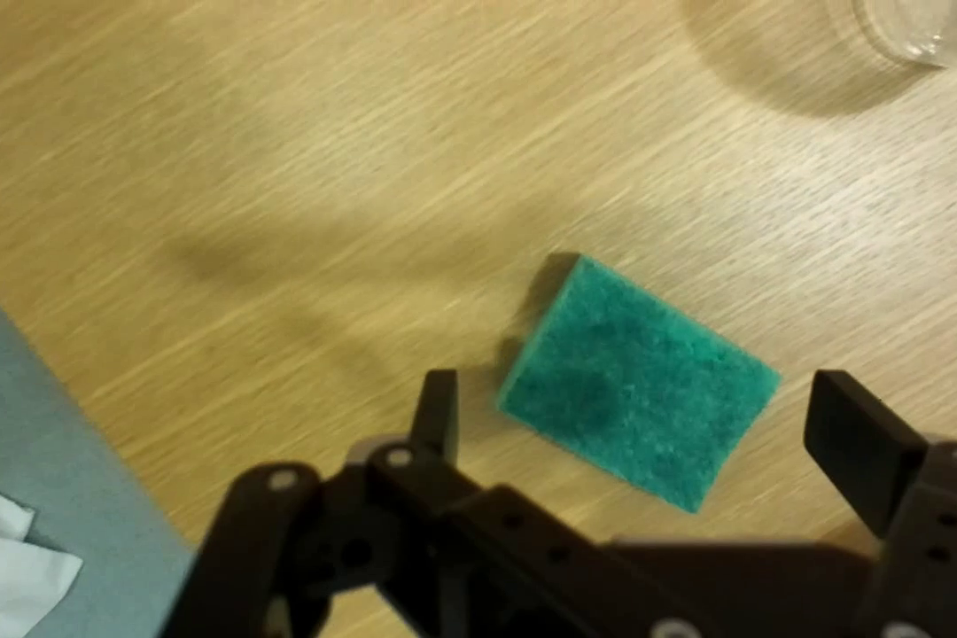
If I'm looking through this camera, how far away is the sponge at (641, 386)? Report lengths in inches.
9.0 inches
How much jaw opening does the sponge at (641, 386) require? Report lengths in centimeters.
6.2 centimeters
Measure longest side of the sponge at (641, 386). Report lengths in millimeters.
88 millimeters
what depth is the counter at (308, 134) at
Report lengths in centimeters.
22.2 centimeters
